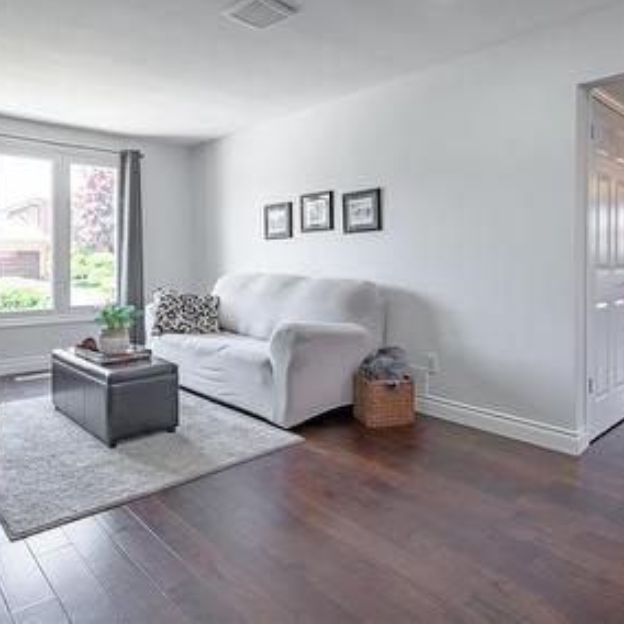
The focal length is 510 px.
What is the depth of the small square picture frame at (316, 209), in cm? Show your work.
Edges: (316, 191), (316, 232)
Real span ≈ 36.0 cm
Span in the image = 232 − 191 = 41 px
Depth = focal length × real span / span in the image = 510 × 36.0 / 41 = 447.8 cm
